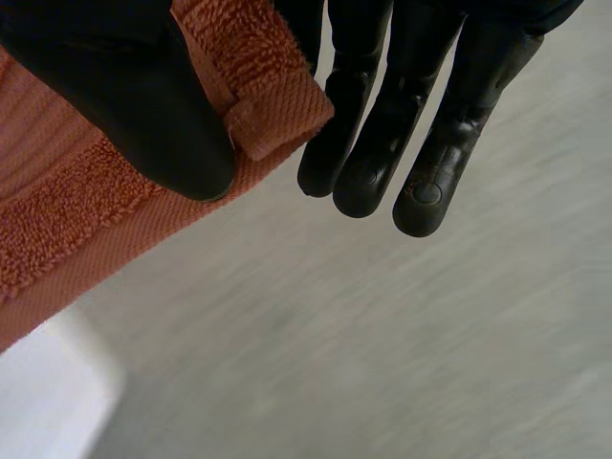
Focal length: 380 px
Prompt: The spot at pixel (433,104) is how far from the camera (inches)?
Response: About 23.9 in from the camera.

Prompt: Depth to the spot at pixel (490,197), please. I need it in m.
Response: Around 0.650 m.

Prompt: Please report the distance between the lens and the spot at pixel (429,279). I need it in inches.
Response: That's 26.0 in.

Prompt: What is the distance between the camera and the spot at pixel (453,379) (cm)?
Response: It's about 70.0 cm away.

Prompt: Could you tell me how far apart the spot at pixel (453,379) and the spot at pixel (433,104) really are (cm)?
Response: ~49.6 cm

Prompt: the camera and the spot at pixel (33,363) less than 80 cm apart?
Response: Yep.

